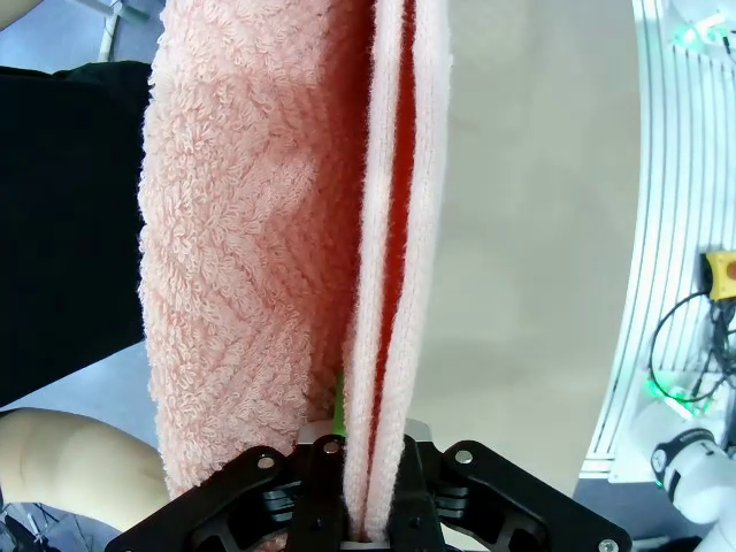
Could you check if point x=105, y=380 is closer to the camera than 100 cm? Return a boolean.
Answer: false
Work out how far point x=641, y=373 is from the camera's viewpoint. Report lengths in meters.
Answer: around 0.628 m
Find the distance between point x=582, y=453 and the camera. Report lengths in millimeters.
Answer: around 527 mm
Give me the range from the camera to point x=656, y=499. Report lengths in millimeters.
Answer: around 1411 mm
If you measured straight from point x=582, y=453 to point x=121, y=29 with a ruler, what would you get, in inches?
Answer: around 90.1 in
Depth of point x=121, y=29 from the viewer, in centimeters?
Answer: around 147.4 cm
